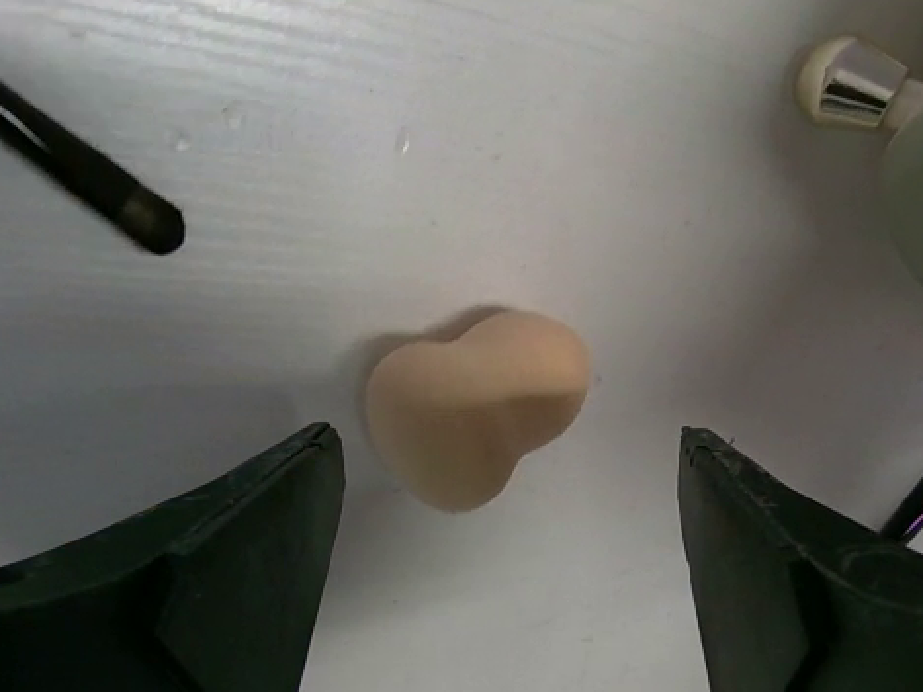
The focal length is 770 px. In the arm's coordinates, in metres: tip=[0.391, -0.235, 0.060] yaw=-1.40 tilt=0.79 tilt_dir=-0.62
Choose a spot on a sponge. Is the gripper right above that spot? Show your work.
Sponge: at (474, 405)
Where the gripper would land: (471, 419)
Offset right in the image ~ 0.001 m
Offset up in the image ~ 0.003 m
Image right, in the arm's axes = (cos(yaw), sin(yaw)) = (cos(-1.40), sin(-1.40)) = (0.170, -0.985)
Image up, in the arm's axes = (-sin(yaw), cos(yaw)) = (0.985, 0.170)
Move = offset right * image right + offset up * image up = 0.001 * (0.170, -0.985) + 0.003 * (0.985, 0.170) = (0.003, 0.000) m
Goal = tip + move = (0.391, -0.235) + (0.003, 0.000) = (0.394, -0.235) m
Distance to move = sqrt(0.003**2 + 0.000**2) = 0.003 m
Lined up (within 0.02 m)? 0.003 < 0.02, so yes
